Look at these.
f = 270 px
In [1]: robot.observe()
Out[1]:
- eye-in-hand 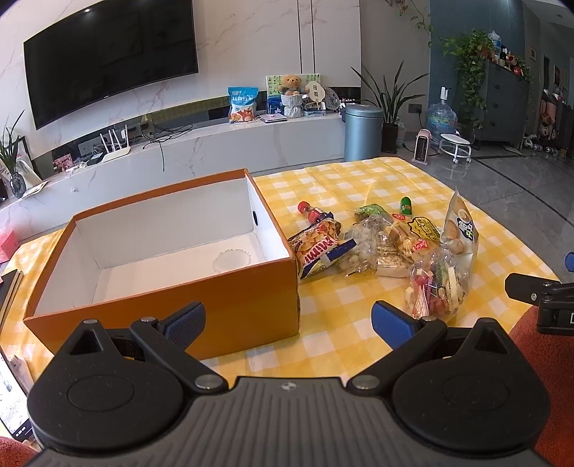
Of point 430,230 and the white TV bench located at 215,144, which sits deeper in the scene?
the white TV bench located at 215,144
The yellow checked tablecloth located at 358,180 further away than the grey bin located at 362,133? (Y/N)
N
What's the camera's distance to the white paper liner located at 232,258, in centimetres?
38.9 cm
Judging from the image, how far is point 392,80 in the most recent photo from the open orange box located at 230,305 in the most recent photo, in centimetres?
227.4 cm
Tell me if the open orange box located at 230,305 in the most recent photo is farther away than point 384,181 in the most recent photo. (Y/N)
N
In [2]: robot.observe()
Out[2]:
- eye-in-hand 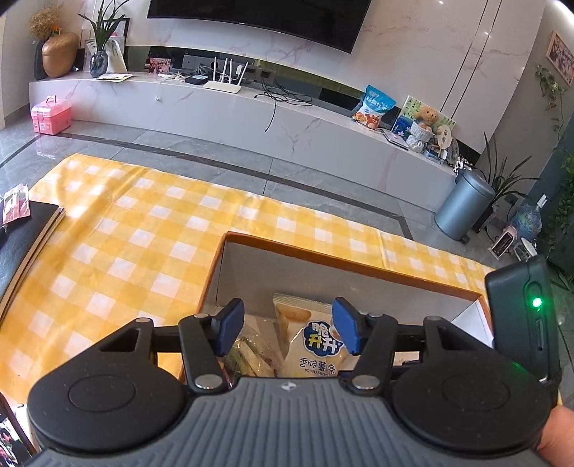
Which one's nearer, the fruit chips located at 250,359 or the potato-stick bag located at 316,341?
the fruit chips
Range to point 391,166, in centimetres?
144.2 cm
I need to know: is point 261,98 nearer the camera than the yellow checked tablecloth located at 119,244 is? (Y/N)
N
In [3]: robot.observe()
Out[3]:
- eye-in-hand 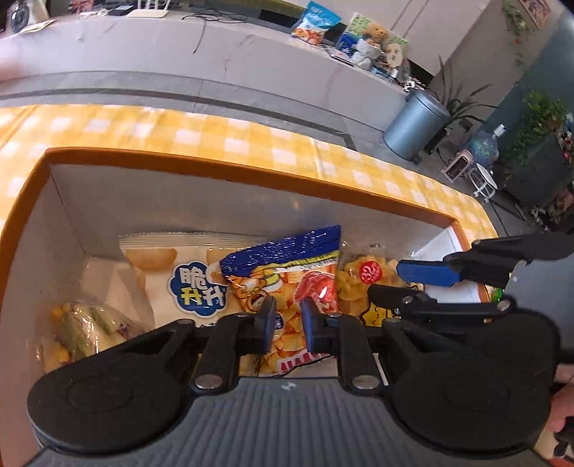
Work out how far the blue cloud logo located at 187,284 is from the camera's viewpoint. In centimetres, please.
15.4 cm
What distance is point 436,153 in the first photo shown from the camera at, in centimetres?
194.7 cm
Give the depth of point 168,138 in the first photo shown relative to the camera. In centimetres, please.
146.1 cm
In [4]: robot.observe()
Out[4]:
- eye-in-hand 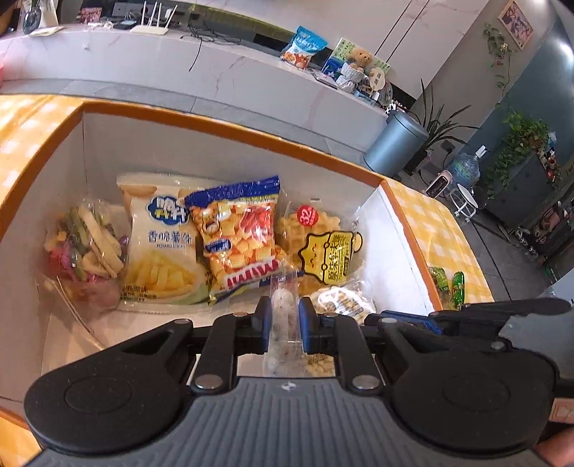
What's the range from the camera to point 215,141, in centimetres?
20.5 cm
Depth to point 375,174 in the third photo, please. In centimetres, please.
41.0 cm
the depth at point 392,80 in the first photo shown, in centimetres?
179.8 cm
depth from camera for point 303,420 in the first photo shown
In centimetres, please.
4.7 cm
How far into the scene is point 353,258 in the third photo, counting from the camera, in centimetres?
20.2 cm
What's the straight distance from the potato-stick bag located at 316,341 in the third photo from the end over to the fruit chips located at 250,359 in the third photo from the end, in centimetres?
6.8 cm
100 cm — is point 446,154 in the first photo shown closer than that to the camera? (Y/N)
N
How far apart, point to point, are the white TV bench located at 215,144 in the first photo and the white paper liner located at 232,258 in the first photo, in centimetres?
128.3 cm
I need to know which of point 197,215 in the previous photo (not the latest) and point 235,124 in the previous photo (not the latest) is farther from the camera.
point 235,124 in the previous photo (not the latest)
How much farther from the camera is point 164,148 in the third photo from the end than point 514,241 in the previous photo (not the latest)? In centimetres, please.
111.2 cm
